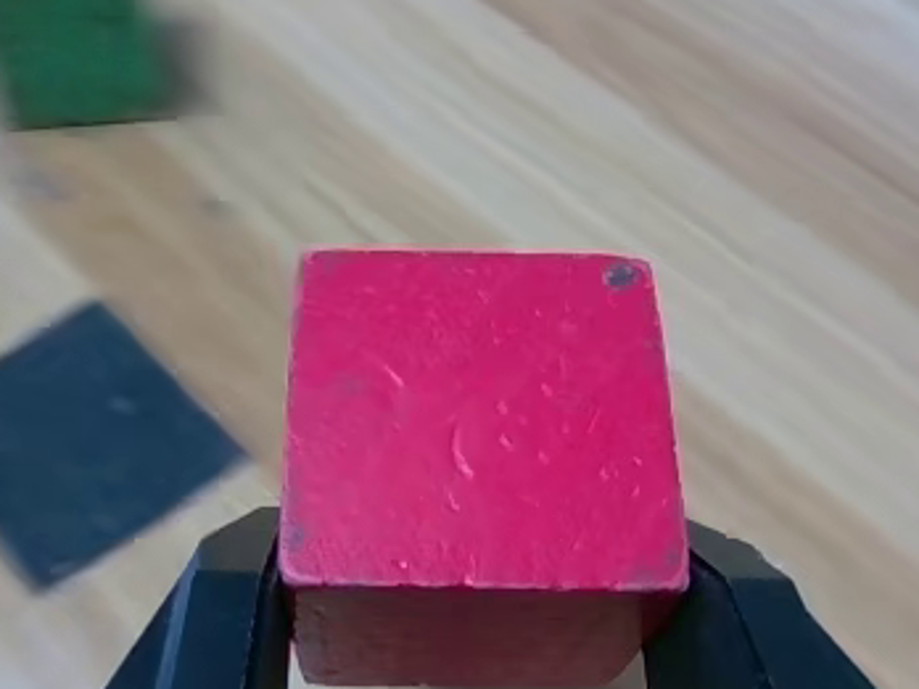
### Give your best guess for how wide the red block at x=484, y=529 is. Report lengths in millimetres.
40 mm

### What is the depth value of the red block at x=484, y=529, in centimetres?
10.3 cm

